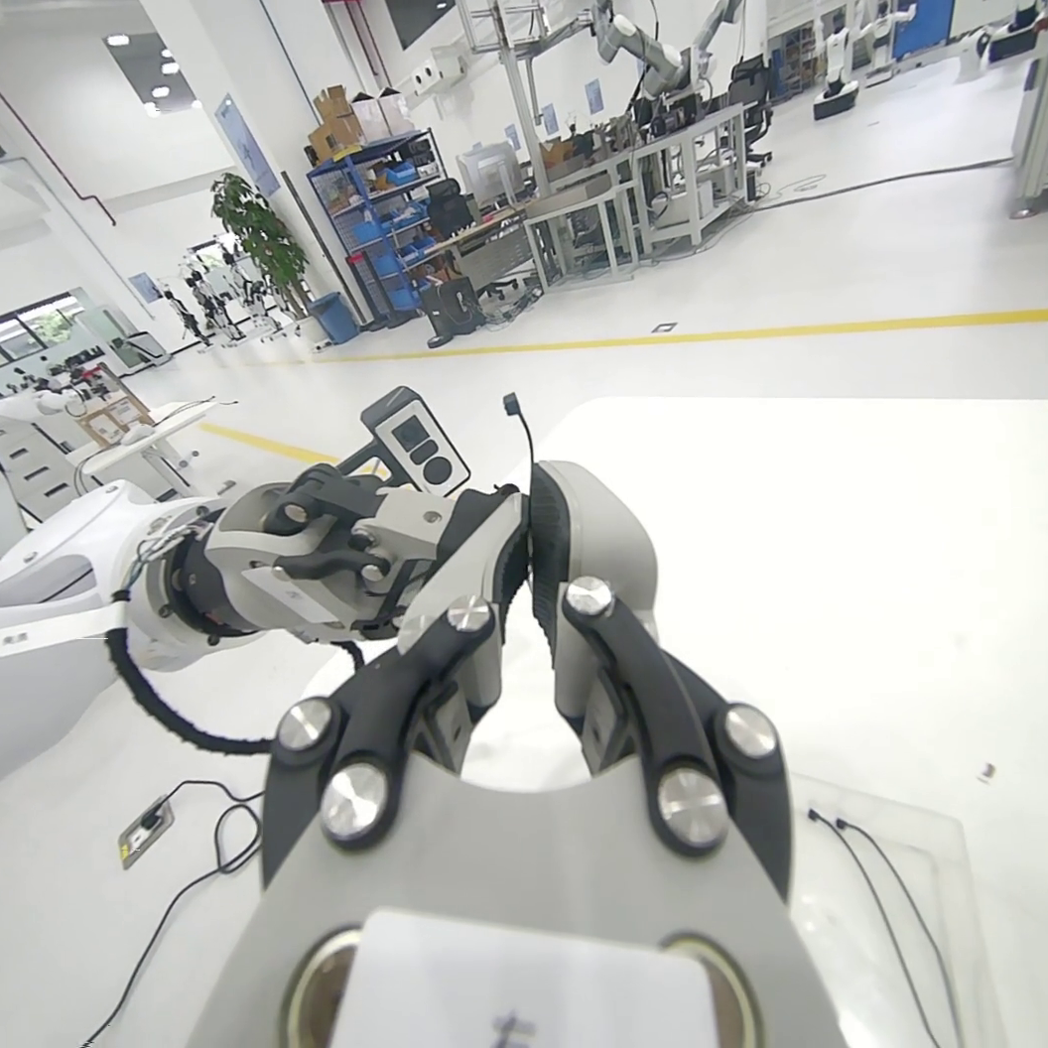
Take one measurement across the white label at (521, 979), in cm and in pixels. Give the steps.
True size ≈ 3.6 cm
Opposite edges: (349, 979), (706, 979)
Size in pixels = 706 - 349 = 357 px
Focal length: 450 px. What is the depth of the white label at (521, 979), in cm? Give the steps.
Depth = focal length × true size / size in pixels = 450 × 3.6 / 357 = 4.5 cm
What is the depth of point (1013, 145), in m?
2.485
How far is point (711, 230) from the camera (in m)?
3.920
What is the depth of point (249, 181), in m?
4.652
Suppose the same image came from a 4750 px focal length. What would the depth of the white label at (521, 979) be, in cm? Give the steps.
Depth = focal length × true size / size in pixels = 4750 × 3.6 / 357 = 47.9 cm
